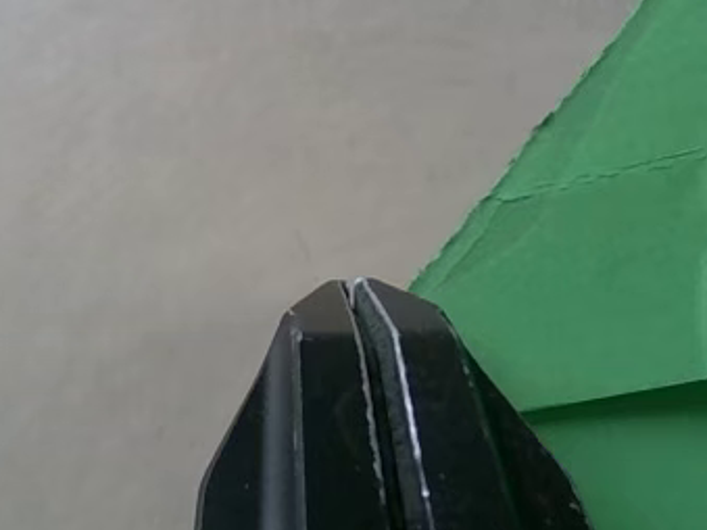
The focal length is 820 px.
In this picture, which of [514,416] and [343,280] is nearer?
[514,416]

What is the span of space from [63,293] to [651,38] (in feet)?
0.289

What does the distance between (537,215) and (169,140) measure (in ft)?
0.171

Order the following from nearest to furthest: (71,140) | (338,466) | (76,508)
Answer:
(338,466)
(76,508)
(71,140)

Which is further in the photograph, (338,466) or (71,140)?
(71,140)

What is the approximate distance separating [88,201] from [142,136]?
0.013 meters

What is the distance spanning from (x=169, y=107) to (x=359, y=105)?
0.028 m

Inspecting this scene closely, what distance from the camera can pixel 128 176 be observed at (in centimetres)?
11.5

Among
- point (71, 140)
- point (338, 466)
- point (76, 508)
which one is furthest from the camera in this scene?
point (71, 140)

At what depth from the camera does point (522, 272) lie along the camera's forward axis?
10.3 centimetres

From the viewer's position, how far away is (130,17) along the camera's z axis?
12.7 centimetres

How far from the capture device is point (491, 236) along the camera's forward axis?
0.106 metres

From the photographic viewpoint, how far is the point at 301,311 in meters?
0.086

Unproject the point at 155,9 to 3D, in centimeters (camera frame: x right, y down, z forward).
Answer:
(-3.2, -4.1, 12.8)

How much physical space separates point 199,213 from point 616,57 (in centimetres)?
6.2

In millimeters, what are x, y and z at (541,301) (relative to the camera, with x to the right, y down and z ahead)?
(22, 4, 100)

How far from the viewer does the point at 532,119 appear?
114mm

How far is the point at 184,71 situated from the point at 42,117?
0.89 inches

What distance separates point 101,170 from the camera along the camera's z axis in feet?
0.379

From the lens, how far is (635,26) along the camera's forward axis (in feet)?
0.391

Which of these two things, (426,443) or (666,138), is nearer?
(426,443)

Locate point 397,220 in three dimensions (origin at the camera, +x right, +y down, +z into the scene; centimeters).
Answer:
(0.6, -0.6, 10.9)

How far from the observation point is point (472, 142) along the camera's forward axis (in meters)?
0.113
